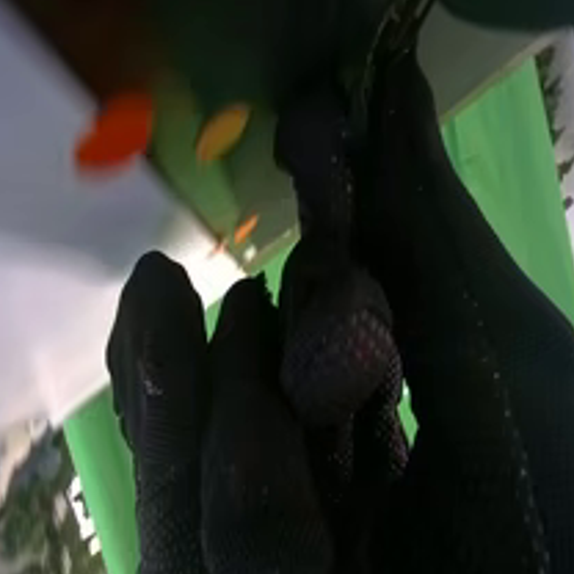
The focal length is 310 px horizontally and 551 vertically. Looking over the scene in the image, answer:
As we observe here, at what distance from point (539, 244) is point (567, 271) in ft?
0.330

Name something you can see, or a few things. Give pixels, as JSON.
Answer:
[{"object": "thin dark stem", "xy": [404, 12]}]

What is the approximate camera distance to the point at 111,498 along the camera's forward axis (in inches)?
48.44

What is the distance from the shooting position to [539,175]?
1.171 m

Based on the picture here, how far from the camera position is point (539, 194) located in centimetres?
116.9

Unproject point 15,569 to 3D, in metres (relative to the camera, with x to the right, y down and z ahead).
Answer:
(-2.027, 1.186, 2.277)

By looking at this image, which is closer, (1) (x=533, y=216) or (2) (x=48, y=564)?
(1) (x=533, y=216)

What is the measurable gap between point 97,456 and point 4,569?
184.4 centimetres

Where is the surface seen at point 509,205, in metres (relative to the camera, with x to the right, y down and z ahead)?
(0.832, -0.172, 1.173)

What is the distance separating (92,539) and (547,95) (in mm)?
4137

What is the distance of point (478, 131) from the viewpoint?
1.179m

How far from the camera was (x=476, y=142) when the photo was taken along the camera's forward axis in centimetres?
118.0

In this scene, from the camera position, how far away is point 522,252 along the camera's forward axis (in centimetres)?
116.0

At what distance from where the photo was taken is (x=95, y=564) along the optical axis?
102.48 inches

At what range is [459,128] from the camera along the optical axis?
3.882ft

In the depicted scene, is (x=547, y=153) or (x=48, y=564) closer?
(x=547, y=153)

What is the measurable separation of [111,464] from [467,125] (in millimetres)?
1577
